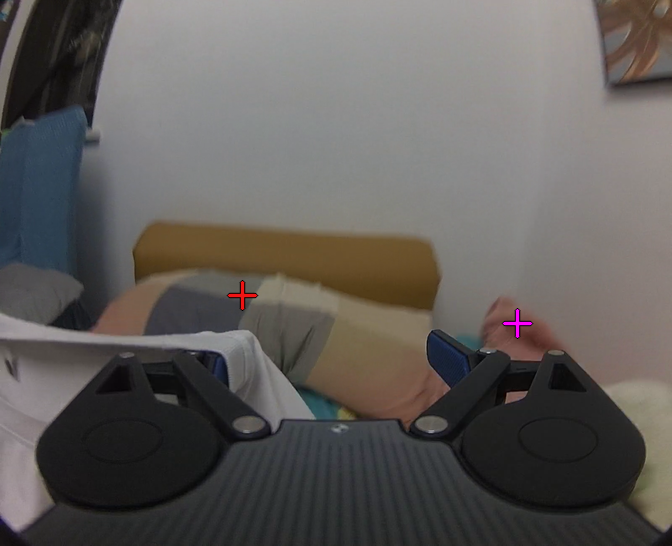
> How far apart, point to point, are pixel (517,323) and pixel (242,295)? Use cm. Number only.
54.3
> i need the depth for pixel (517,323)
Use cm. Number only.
55.8
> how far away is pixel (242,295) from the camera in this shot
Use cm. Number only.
53.7
